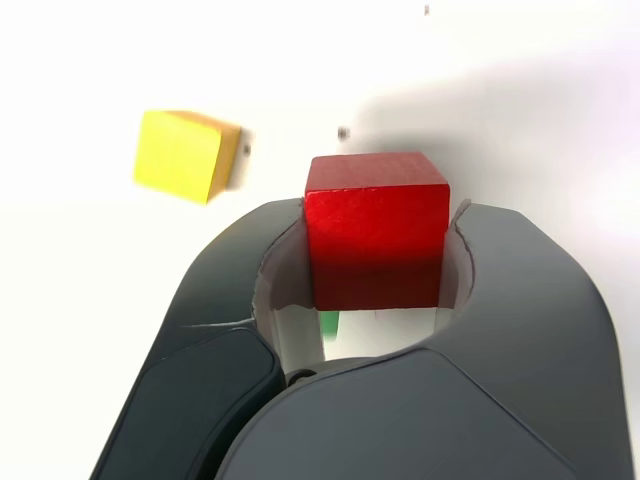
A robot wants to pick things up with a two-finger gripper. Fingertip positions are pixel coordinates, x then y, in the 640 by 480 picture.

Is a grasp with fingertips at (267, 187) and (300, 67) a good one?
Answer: No

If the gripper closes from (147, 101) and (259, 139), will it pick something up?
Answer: Yes

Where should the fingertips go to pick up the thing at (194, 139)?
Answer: [[183, 204], [200, 88]]

